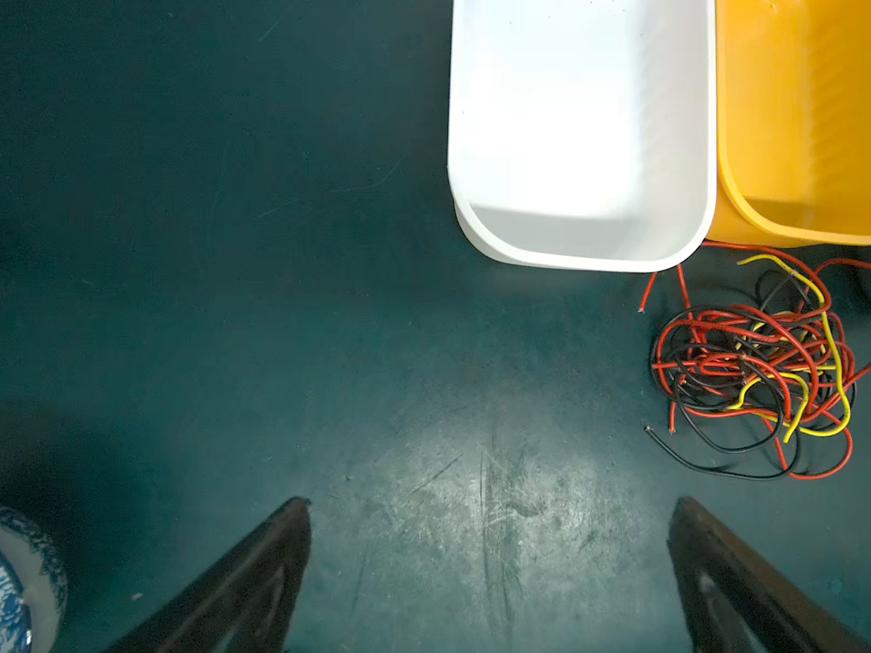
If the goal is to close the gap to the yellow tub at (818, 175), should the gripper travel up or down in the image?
up

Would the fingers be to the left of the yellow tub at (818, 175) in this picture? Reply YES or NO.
YES

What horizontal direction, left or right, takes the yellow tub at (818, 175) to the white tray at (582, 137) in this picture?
left

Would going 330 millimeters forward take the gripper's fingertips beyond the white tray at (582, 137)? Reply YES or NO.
YES

